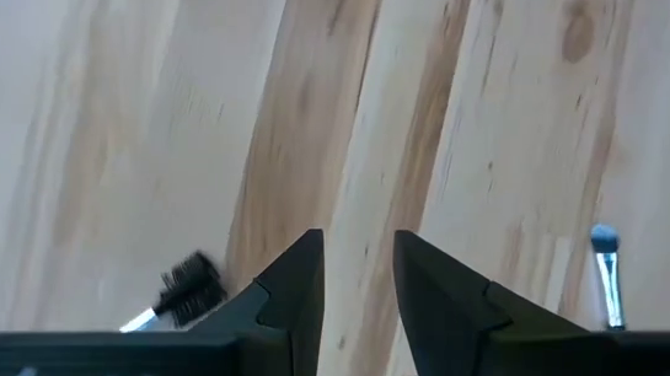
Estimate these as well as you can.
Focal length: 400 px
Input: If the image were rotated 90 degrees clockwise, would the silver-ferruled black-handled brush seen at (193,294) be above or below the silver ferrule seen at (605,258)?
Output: above
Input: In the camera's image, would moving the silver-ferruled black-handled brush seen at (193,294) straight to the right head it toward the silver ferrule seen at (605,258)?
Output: yes
